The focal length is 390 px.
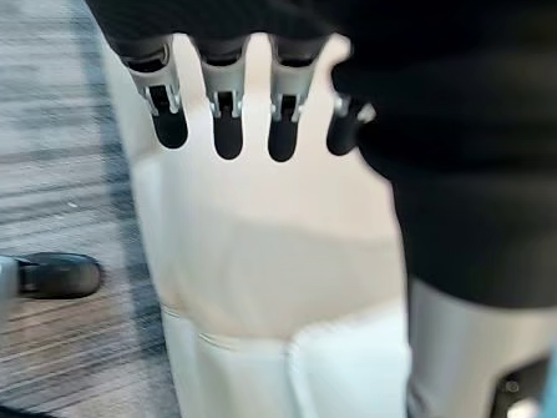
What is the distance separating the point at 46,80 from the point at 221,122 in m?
0.567

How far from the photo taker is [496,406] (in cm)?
6.5

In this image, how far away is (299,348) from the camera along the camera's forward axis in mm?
278

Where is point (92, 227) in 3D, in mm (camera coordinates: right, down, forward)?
(-284, 30, 606)

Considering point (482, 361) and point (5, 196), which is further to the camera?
point (5, 196)

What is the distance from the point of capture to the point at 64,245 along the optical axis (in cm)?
58.9

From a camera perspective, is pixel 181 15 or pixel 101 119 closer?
pixel 181 15

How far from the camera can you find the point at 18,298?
556mm

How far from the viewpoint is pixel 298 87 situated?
14.8 centimetres

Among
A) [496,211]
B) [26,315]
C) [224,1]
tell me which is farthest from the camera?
[26,315]

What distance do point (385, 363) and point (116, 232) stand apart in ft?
1.621

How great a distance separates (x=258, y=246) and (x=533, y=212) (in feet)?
0.828

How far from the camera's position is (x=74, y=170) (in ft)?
1.998

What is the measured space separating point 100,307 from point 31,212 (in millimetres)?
170

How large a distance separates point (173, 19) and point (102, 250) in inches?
23.25

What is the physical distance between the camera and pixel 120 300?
605 mm

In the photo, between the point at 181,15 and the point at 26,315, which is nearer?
the point at 181,15

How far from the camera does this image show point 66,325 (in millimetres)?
574

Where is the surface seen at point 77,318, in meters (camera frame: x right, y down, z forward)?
(-0.294, 0.162, 0.580)

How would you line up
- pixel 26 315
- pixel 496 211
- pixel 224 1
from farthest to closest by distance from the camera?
pixel 26 315, pixel 224 1, pixel 496 211

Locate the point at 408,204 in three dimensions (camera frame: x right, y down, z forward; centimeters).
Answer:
(2.0, -0.1, 6.0)

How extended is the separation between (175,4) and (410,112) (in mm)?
51

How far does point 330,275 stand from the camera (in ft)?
0.947
